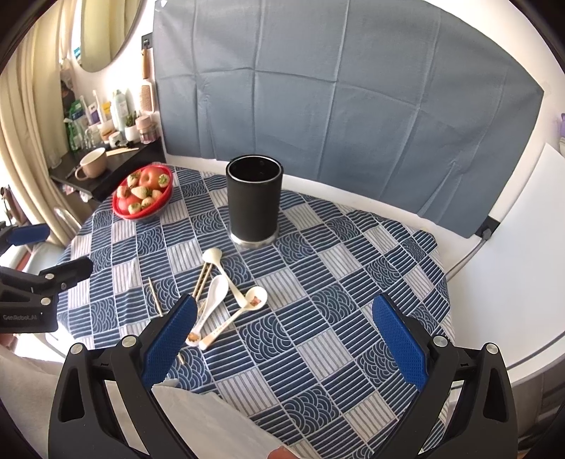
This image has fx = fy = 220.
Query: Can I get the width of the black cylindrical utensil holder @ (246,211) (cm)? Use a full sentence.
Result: To grasp the black cylindrical utensil holder @ (246,211), the gripper must open about 9.7 centimeters.
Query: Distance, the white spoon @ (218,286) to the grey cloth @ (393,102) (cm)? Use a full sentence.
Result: The Euclidean distance from the white spoon @ (218,286) to the grey cloth @ (393,102) measures 55.1 centimeters.
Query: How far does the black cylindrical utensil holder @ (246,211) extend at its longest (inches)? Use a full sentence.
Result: Tip to tip, the black cylindrical utensil holder @ (246,211) measures about 7.6 inches.
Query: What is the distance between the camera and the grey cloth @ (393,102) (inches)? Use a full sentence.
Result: Looking through the camera, the grey cloth @ (393,102) is about 15.5 inches away.
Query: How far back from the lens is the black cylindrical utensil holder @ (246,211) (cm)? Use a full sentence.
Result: In camera coordinates, the black cylindrical utensil holder @ (246,211) has a depth of 39.7 centimeters.
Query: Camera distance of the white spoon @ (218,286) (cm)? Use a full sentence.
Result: Relative to the camera, the white spoon @ (218,286) sits at a depth of 37.2 centimeters.
